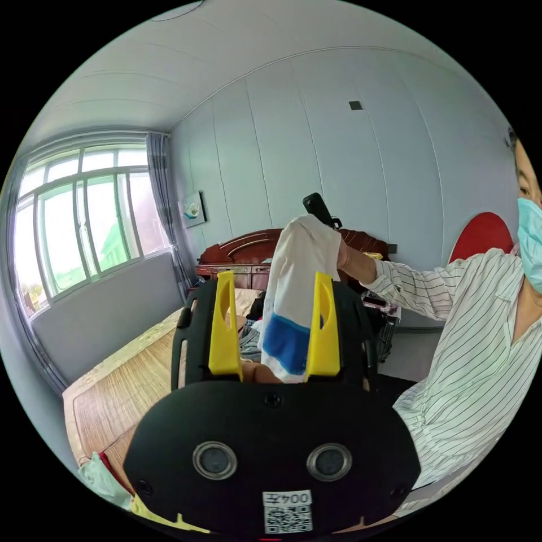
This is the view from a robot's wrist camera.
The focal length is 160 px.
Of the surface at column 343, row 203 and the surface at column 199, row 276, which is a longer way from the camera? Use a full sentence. Measured from the camera, the farther of the surface at column 343, row 203 and the surface at column 199, row 276 is the surface at column 199, row 276.
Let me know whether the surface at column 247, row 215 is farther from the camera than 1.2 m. yes
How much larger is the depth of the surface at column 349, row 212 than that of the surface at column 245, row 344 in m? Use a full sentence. The extra depth of the surface at column 349, row 212 over the surface at column 245, row 344 is 0.35 m.
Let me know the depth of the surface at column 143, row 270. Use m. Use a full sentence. Looking through the camera, the surface at column 143, row 270 is about 1.99 m away.
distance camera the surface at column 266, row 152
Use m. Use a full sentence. Along the camera's viewing axis, the surface at column 266, row 152 is 1.50 m out.
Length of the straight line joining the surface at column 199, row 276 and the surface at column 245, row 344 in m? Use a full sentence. distance from the surface at column 199, row 276 to the surface at column 245, row 344 is roughly 1.96 m
